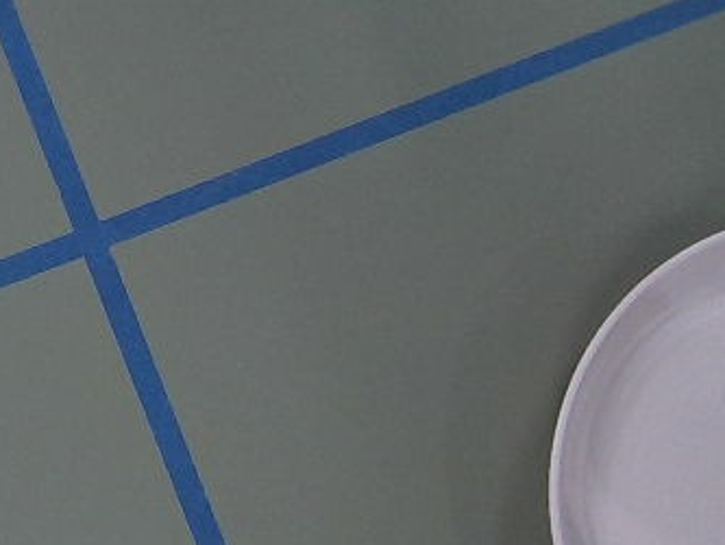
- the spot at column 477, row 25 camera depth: 401mm
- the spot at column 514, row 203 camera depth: 394mm
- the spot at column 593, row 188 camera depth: 399mm
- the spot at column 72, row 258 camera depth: 368mm
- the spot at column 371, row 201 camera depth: 386mm
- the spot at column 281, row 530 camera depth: 365mm
